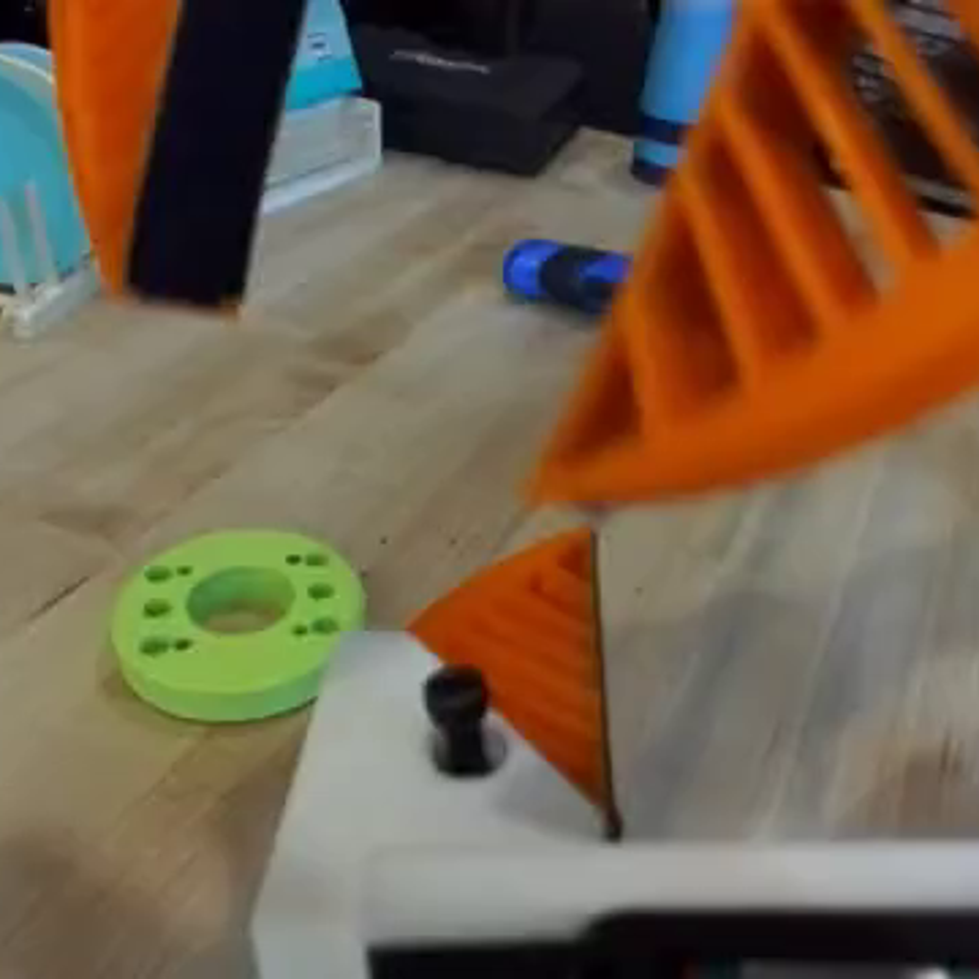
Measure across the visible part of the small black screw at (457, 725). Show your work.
Physical span: about 1.5 cm
Edge pixels: (452, 664), (462, 775)
Span in the image = sqrt((462 - 452)^2 + (775 - 664)^2) = 111 px
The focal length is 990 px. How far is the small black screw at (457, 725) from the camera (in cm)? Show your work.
Depth = focal length * physical span / span in the image = 990 * 1.5 / 111 = 13.4 cm
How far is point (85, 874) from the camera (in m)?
0.30
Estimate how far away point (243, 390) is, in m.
0.53
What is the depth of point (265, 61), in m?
0.14
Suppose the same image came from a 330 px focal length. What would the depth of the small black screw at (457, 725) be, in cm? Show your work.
Depth = focal length * physical span / span in the image = 330 * 1.5 / 111 = 4.5 cm
